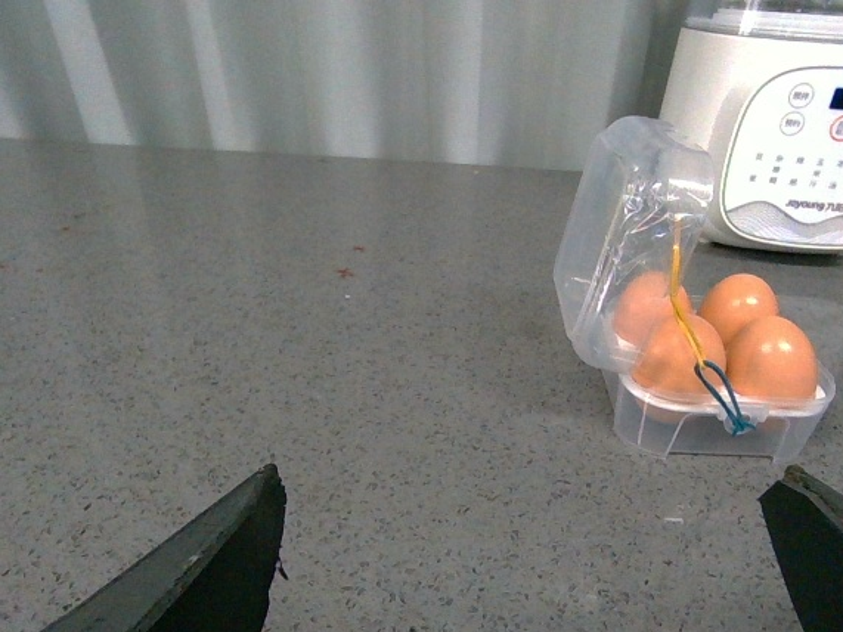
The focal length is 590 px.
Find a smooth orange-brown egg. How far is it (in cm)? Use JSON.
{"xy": [772, 358], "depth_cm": 25.1}
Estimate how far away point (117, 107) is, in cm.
70.3
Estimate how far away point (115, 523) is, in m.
0.23
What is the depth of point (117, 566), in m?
0.21
